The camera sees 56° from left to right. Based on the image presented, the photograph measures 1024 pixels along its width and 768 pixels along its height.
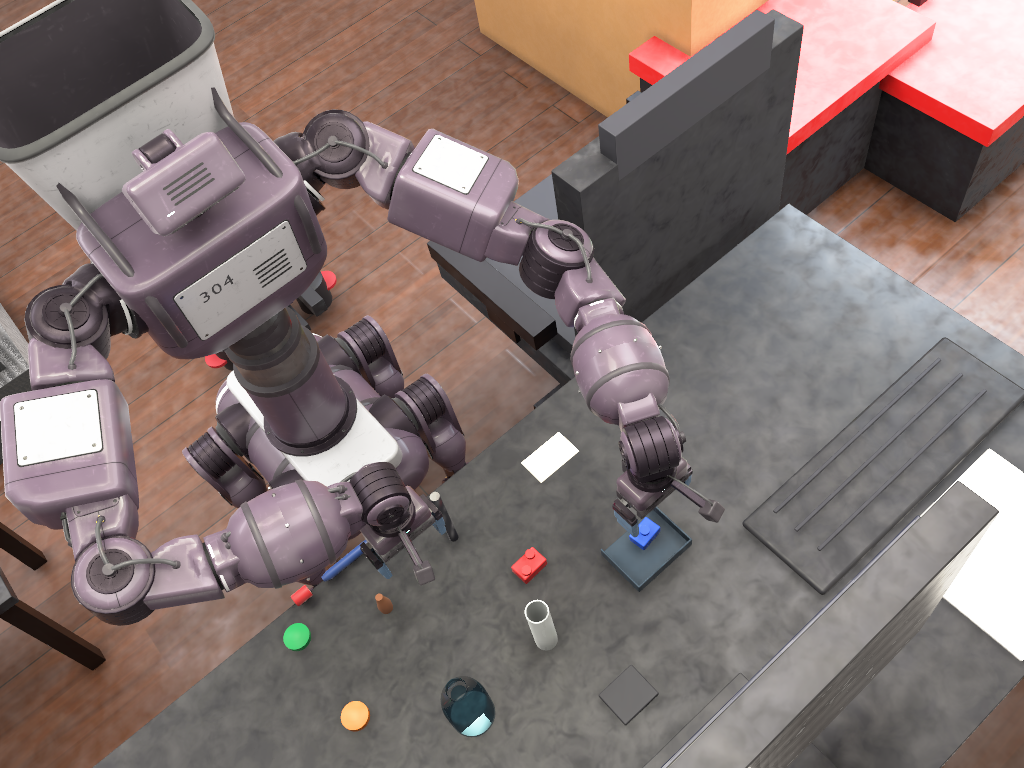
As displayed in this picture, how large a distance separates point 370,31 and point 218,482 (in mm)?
2161

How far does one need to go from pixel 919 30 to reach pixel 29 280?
9.175 feet

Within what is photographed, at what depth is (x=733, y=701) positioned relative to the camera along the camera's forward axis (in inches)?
36.30

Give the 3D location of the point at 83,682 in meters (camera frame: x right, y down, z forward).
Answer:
(-1.059, 0.738, 2.387)

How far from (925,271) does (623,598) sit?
1.641 metres

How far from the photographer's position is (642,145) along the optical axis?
1.551 meters

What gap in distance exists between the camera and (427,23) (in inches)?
141.37

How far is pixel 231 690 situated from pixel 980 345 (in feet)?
4.607

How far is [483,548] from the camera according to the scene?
162.7 cm

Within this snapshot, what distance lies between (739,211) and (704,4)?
2.982 feet

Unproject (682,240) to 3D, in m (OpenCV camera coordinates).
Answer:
(0.324, -0.273, 1.836)

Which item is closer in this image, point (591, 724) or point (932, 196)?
point (591, 724)

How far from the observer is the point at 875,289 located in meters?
1.797

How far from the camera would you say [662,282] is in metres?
1.888

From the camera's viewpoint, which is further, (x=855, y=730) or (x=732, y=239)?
(x=732, y=239)

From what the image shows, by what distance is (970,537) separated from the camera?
0.974 metres

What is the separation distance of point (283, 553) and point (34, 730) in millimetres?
1544

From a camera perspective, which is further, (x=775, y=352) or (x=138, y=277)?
(x=775, y=352)

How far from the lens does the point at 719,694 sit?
143.3 centimetres

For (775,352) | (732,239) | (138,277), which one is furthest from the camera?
(732,239)

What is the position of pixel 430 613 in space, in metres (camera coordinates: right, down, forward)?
(-0.133, 0.375, 1.579)

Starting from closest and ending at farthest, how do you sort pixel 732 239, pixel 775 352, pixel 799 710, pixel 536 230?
pixel 799 710 < pixel 536 230 < pixel 775 352 < pixel 732 239

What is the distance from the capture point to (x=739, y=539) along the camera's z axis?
61.94 inches
